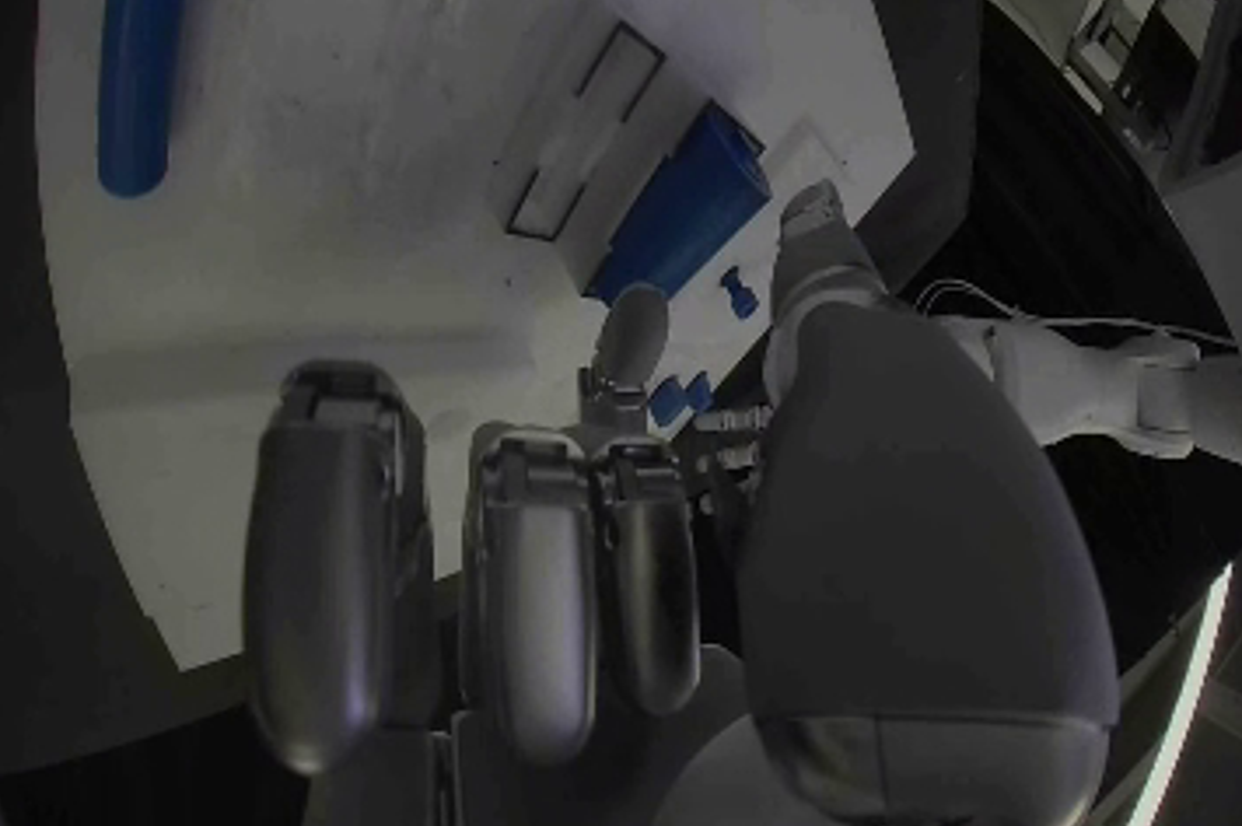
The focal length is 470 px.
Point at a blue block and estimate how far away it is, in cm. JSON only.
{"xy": [687, 211], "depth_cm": 14.0}
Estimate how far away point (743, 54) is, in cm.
14.8
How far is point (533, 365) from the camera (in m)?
0.19
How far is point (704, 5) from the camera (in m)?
0.12
